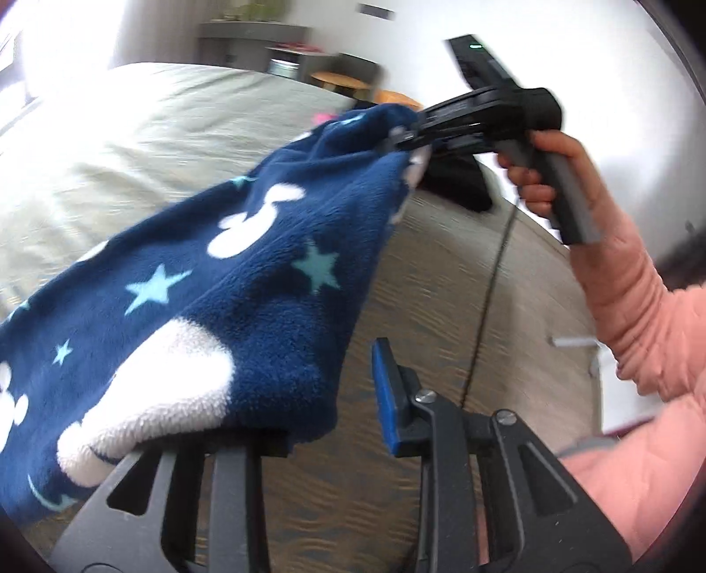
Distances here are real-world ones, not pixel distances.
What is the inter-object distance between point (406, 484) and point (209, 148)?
1.473ft

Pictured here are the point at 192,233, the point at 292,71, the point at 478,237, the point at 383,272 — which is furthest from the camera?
the point at 292,71

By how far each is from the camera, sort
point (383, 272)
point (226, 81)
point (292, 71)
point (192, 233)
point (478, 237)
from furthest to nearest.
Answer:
point (292, 71) > point (226, 81) > point (478, 237) > point (383, 272) > point (192, 233)

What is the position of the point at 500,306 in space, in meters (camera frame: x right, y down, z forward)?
(0.210, 0.029, 0.315)

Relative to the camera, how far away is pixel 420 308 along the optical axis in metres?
0.274

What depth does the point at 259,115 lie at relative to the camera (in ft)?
1.371

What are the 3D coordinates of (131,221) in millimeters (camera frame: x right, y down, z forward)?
(-218, -66, 212)

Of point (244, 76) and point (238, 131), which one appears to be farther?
point (244, 76)

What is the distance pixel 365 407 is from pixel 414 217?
26.7cm

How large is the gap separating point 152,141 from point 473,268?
0.522 metres

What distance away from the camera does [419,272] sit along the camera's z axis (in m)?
0.304

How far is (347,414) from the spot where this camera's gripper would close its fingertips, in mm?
92

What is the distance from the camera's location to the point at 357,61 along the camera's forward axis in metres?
1.627

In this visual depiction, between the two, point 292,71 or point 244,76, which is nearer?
point 244,76

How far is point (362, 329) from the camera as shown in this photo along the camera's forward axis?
244 millimetres

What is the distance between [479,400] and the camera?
0.746 feet

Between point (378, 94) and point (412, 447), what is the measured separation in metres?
2.302

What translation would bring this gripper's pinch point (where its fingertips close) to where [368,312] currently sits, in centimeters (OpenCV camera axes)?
(2.5, -0.8, 12.5)

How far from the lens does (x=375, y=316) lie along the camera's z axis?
25.5 cm

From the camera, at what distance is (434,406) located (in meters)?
0.075

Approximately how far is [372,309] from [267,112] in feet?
1.418

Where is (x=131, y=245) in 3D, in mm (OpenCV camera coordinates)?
(-195, -36, 192)

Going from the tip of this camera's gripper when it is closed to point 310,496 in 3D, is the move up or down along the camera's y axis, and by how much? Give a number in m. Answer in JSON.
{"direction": "down", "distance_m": 0.116}

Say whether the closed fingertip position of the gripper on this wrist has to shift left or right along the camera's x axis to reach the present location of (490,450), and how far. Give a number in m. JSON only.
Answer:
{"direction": "right", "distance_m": 0.046}

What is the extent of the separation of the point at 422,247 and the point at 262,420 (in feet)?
0.992

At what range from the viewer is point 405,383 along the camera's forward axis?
9.0 centimetres
